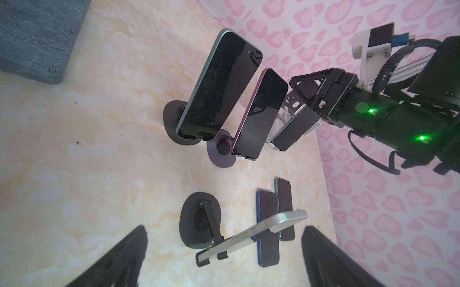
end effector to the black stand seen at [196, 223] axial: 0.119 m
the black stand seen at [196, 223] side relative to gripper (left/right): left
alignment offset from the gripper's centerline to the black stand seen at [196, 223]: 0.042 m to the left / 0.141 m down
